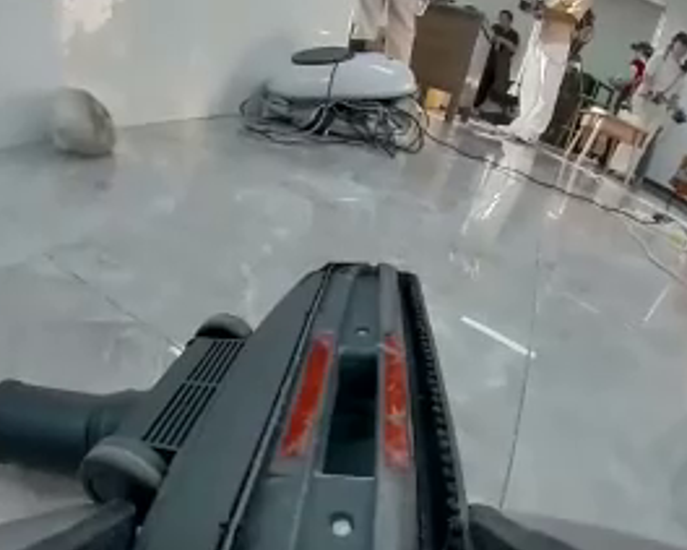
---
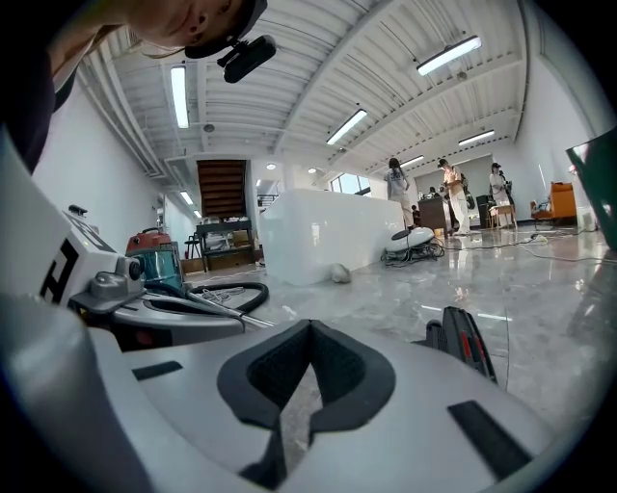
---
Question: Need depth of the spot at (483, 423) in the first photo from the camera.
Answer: I'd estimate 10 inches.

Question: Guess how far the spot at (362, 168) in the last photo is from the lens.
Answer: Estimated at 194 inches.

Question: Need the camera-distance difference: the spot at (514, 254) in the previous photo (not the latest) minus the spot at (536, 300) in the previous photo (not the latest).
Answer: Around 5 inches deeper.

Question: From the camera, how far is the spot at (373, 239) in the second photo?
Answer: I'd say 45 inches.

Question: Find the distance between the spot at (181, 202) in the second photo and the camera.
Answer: Roughly 167 inches from the viewpoint.

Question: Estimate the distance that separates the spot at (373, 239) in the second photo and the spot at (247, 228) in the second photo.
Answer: Looks like 91 inches.

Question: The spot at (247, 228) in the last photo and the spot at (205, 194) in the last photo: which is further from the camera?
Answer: The spot at (205, 194) in the last photo sits farther back.

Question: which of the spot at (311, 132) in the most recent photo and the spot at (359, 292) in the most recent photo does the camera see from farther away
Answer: The spot at (311, 132) in the most recent photo, I'd say.

